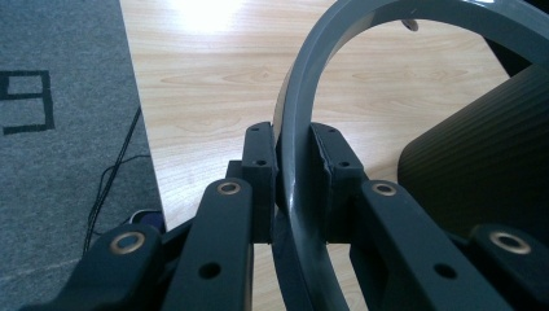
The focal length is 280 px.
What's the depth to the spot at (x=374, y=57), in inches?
19.7 inches
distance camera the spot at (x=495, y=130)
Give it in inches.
11.3 inches
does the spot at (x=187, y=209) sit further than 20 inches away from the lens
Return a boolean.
false
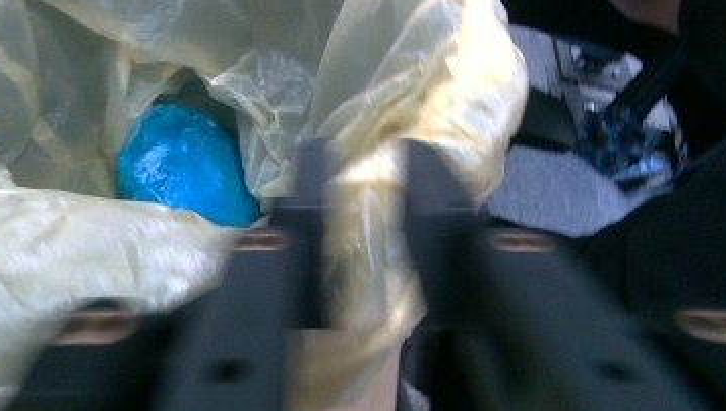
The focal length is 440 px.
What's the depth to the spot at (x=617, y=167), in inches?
50.5 inches
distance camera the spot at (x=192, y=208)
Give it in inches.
9.6 inches
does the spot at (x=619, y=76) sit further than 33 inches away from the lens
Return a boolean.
true
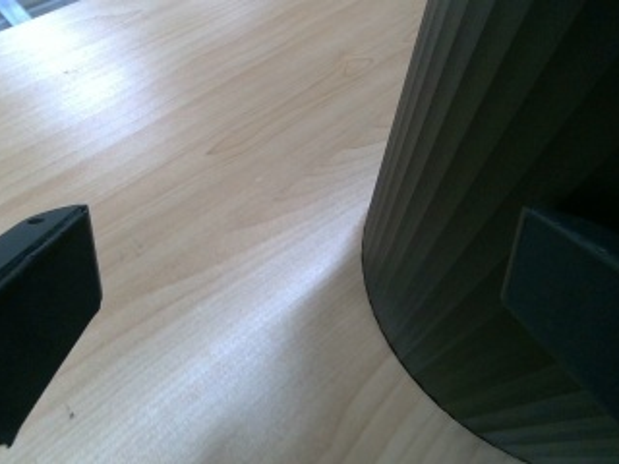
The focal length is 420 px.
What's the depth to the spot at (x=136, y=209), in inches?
9.3 inches
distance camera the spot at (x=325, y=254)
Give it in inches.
9.2 inches
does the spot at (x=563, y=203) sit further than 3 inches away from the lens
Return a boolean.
true
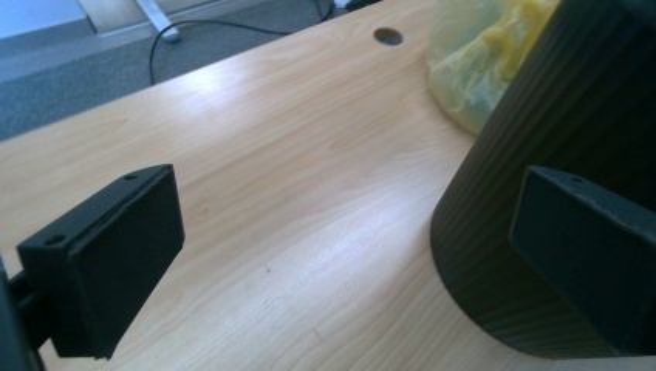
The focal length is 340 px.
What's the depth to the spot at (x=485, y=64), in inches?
15.7 inches
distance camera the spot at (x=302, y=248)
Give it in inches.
12.9 inches
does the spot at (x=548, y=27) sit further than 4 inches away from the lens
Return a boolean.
true
